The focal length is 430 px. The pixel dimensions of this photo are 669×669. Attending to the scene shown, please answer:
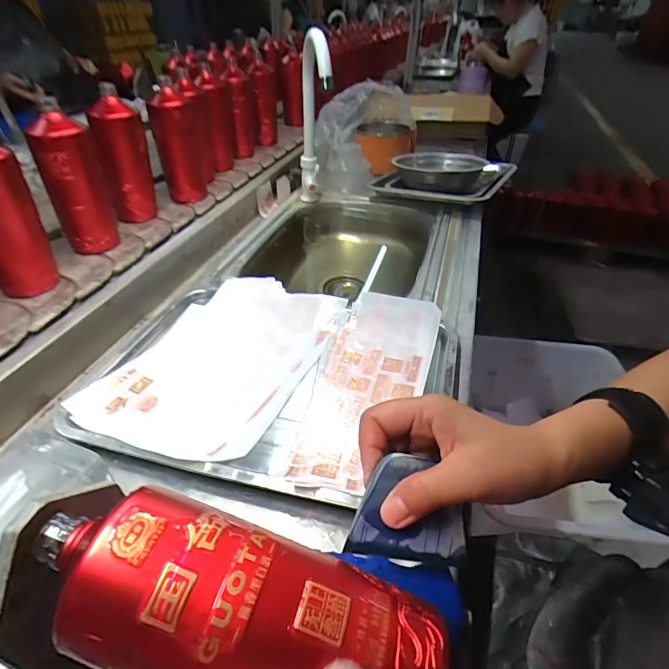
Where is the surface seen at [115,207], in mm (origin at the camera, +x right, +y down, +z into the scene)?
(-374, -216, 737)

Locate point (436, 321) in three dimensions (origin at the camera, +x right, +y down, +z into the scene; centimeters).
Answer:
(12.5, -1.6, 53.1)

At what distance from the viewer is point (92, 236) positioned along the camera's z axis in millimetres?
662

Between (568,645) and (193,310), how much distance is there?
51.5 centimetres

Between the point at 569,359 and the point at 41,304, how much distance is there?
119.8cm

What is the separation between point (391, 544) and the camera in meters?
0.25

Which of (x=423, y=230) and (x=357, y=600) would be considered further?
(x=423, y=230)

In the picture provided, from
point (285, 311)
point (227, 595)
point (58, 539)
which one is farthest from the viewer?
point (285, 311)

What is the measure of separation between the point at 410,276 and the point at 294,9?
2.03 metres

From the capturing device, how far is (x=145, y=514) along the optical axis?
21.5 cm

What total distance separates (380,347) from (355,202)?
0.47 m

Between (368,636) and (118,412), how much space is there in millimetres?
347

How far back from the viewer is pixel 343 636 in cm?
19.5

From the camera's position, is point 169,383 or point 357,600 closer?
point 357,600

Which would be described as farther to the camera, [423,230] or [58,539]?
[423,230]

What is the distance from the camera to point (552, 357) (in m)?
1.18

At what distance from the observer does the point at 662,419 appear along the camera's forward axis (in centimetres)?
30.3

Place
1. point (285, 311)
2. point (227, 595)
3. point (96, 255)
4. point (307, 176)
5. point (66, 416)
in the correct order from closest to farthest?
1. point (227, 595)
2. point (66, 416)
3. point (285, 311)
4. point (96, 255)
5. point (307, 176)

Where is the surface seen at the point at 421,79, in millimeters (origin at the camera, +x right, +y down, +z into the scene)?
(338, -994, 1686)

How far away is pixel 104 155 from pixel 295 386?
20.59 inches

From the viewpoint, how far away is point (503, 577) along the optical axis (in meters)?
0.39

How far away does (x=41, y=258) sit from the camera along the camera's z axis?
58.3 centimetres

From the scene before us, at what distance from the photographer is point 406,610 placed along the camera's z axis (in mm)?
214
